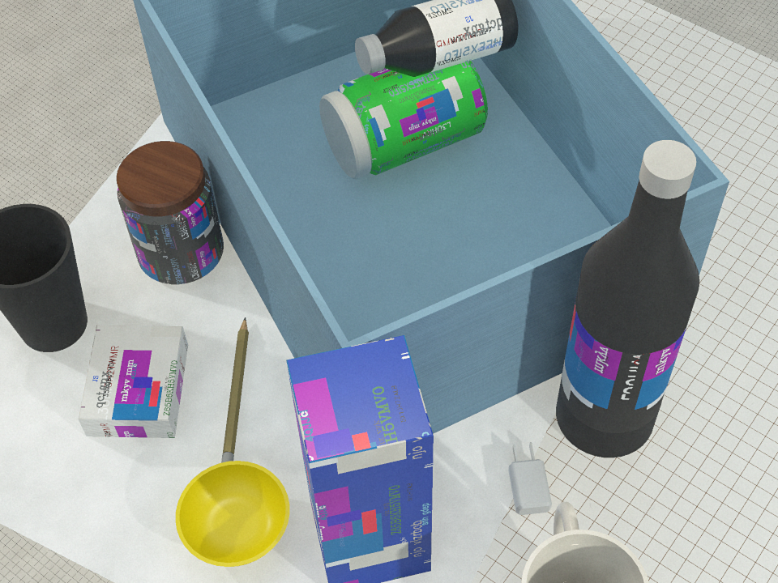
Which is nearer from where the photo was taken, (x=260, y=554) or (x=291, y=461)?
(x=260, y=554)

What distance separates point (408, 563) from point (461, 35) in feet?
1.399

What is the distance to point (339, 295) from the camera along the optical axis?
102.0cm

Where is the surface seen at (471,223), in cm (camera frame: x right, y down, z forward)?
(7.0, -5.8, 105.9)

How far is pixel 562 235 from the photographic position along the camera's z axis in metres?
1.050

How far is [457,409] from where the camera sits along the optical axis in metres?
0.936

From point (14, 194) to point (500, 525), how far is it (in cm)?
128.9

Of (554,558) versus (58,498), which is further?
(58,498)

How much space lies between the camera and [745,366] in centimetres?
97.7

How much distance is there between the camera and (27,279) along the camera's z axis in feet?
3.280

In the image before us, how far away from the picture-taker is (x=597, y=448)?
92.5cm

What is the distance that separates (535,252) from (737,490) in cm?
25.7

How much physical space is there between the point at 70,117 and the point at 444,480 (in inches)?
52.29

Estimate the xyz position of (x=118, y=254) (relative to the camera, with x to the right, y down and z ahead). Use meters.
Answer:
(-0.230, -0.031, 1.052)

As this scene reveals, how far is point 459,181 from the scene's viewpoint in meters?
1.086

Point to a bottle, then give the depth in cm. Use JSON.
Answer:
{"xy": [630, 313], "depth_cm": 77.8}

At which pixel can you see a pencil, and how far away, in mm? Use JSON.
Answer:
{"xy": [235, 393], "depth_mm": 963}

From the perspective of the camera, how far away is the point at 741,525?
902 mm

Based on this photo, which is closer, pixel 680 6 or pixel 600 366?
pixel 600 366
